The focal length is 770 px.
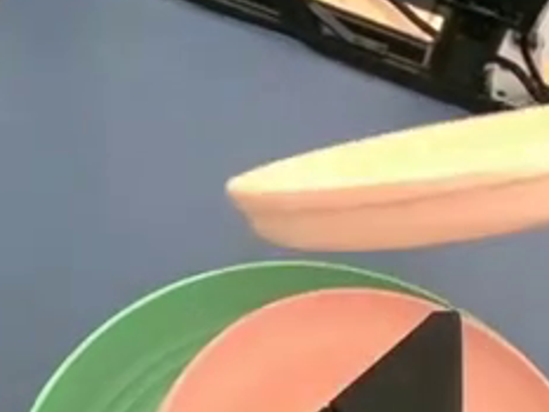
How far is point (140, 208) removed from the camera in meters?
0.473

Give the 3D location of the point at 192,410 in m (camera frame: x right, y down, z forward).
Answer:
(-0.029, 0.077, 0.299)

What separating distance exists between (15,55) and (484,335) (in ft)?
1.229

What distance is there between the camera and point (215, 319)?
0.374m

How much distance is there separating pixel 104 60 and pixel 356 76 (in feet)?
0.653

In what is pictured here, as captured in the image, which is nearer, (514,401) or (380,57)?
(514,401)

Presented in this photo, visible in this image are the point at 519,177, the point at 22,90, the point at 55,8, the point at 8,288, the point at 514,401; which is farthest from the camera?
the point at 55,8

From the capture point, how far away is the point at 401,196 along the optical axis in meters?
0.196

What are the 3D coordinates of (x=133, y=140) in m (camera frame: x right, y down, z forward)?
(-0.086, -0.042, 0.522)

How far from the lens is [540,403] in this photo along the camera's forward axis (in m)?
0.342

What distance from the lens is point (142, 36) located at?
623 millimetres

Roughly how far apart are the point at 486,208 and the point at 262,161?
13.70 inches

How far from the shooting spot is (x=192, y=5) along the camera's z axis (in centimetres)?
68.2

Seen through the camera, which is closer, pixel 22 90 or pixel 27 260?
pixel 27 260

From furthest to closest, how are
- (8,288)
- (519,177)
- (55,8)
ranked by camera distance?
(55,8) → (8,288) → (519,177)

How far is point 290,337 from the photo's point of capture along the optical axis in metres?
0.353

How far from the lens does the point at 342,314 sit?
1.197 ft

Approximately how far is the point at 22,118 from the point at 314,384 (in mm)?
272

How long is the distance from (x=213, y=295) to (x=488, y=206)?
206mm

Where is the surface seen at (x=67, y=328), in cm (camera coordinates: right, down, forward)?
(-9.5, 5.9, 39.6)

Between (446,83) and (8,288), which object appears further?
(446,83)

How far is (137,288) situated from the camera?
423 millimetres

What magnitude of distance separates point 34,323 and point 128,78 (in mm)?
229
